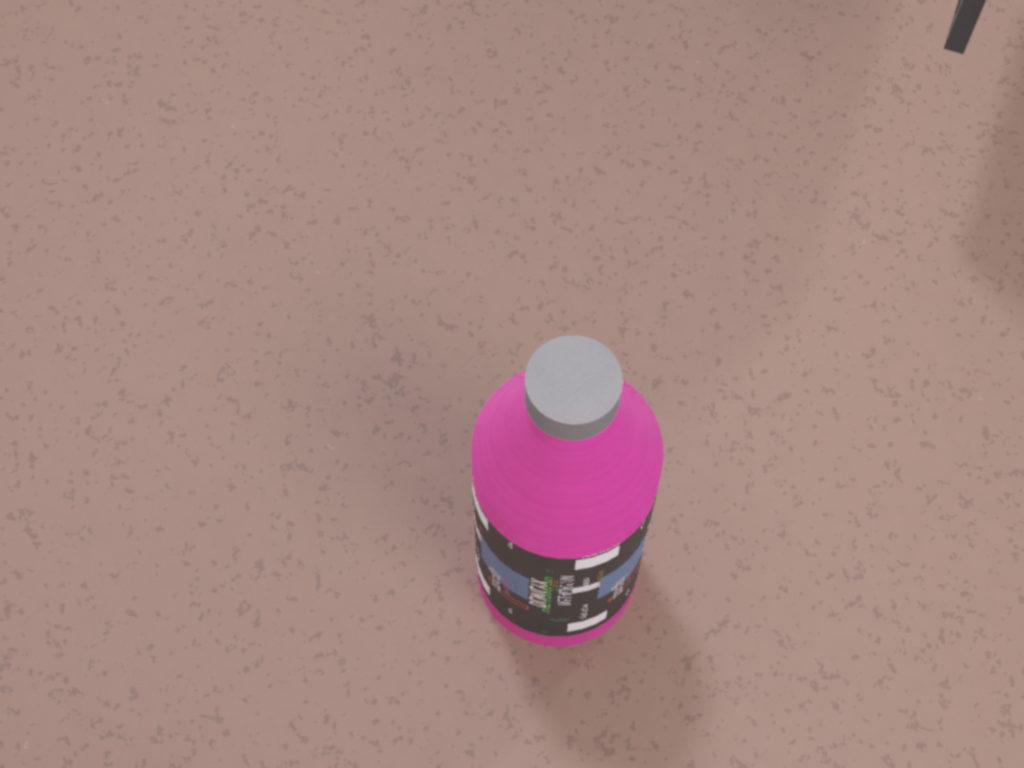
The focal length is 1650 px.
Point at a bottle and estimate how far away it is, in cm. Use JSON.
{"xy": [563, 493], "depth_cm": 53.0}
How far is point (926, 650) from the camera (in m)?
0.66
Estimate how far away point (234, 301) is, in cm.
72.4
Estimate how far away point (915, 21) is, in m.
0.79
